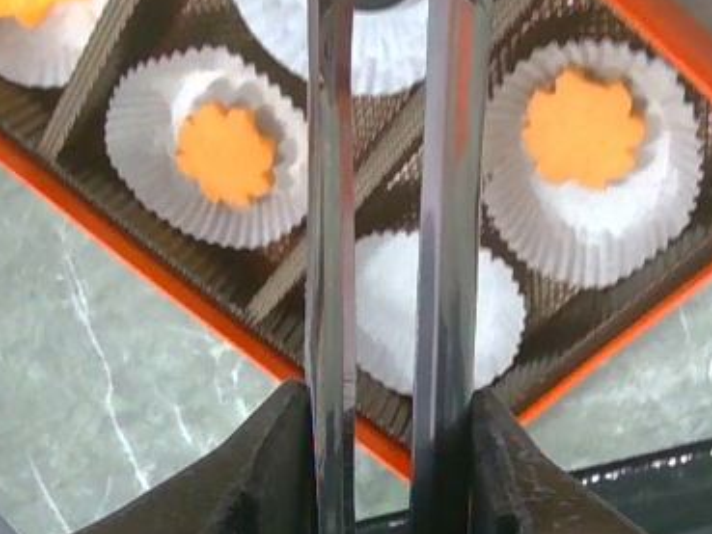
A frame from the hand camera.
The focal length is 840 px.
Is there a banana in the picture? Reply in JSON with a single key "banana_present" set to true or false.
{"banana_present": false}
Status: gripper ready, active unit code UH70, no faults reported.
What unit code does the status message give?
UH70
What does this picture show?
A gripper with two shiny fingers is over a divided box with an orange rim, which holds white fluted paper cups, some with orange flower-shaped pieces in them, on a grey-green marbled surface.
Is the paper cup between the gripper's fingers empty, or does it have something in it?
It looks empty
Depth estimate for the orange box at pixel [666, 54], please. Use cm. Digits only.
23.3
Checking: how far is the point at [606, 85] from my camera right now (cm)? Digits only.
28.5
